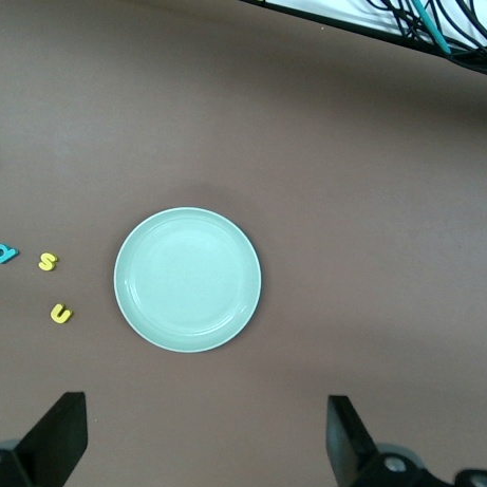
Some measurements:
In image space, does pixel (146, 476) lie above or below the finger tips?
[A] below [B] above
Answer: [A] below
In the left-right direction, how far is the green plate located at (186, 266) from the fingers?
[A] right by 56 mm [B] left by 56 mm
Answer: [B] left by 56 mm
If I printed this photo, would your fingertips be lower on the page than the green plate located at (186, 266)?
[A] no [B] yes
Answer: [B] yes
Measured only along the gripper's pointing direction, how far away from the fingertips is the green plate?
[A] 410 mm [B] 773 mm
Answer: [A] 410 mm
